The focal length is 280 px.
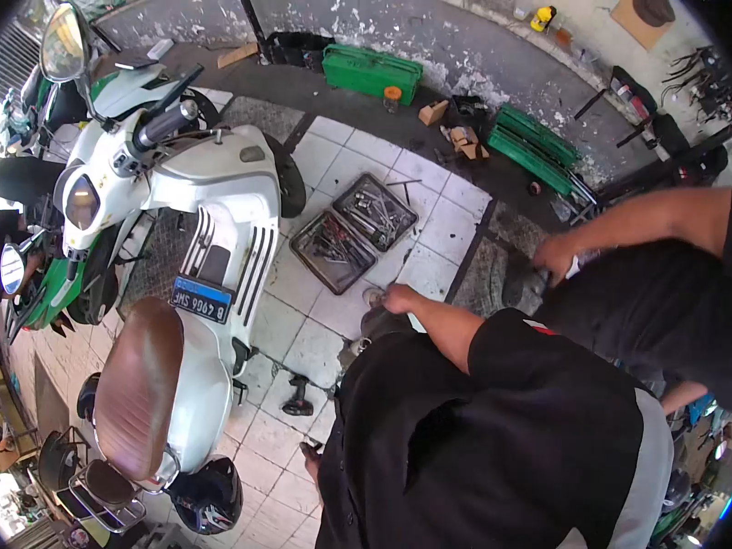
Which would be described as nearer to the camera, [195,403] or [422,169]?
[195,403]

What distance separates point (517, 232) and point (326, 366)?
1.26 m

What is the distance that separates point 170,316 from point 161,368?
0.15 meters

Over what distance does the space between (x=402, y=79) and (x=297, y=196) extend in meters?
0.90

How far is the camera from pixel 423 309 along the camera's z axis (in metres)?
0.53

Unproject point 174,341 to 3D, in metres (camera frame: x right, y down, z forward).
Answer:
(-0.539, 0.184, 0.641)

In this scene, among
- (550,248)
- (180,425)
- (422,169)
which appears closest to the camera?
(550,248)

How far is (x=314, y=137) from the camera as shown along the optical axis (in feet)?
4.75

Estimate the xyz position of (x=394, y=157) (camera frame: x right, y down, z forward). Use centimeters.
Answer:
(15.9, -63.6, 143.2)

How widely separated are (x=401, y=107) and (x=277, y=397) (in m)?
1.75

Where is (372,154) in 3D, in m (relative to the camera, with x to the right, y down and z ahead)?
(0.039, -0.652, 1.432)

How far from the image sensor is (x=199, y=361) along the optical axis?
814 mm

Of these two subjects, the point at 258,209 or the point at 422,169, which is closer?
the point at 258,209

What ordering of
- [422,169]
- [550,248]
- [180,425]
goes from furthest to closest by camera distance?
1. [422,169]
2. [180,425]
3. [550,248]

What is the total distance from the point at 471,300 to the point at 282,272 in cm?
97.7

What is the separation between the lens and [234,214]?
86.9cm

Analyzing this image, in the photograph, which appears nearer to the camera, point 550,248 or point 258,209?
point 550,248

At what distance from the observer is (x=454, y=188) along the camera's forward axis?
143.0 cm

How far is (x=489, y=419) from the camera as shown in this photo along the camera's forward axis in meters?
0.17

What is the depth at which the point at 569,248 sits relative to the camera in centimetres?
47.2

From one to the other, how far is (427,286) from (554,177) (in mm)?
955

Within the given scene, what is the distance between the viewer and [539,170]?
122.3 cm

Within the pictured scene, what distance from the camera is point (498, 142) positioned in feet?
4.26
